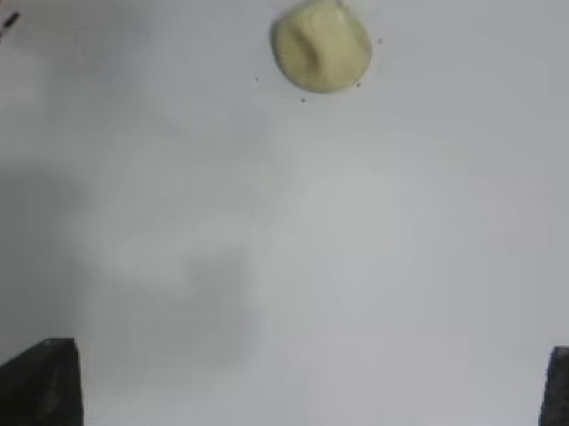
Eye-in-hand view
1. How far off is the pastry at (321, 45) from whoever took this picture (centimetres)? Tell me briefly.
38.2 centimeters or so.
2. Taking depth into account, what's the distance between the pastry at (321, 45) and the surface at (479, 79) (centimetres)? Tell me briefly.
Close to 10.3 centimeters.
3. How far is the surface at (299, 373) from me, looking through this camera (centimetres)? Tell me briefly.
Looks like 35.6 centimeters.
